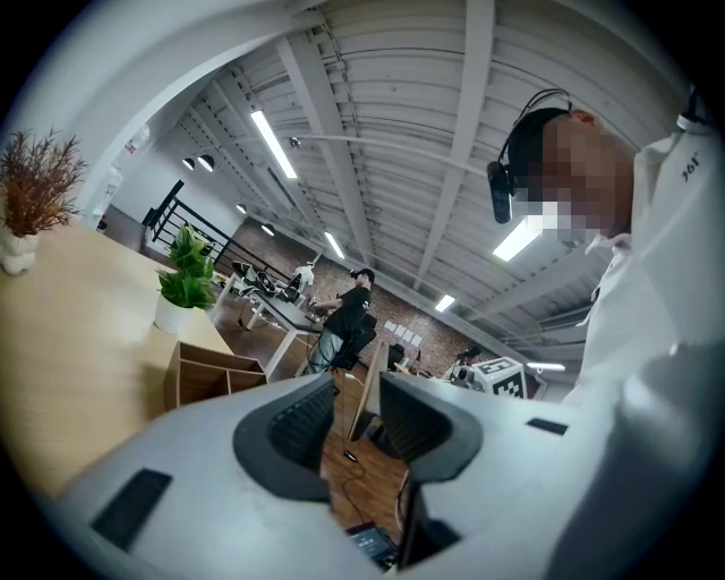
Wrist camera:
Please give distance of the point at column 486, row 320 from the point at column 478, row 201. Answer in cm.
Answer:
About 350.4cm, straight-line.
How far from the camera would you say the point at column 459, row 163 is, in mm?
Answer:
I'd estimate 1104mm.
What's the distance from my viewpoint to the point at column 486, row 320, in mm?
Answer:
About 3904mm from the camera.
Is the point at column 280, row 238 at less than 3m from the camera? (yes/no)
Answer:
no
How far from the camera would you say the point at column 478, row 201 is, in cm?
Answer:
164.0cm from the camera.
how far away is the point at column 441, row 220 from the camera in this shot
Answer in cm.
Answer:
Its depth is about 197.7cm.
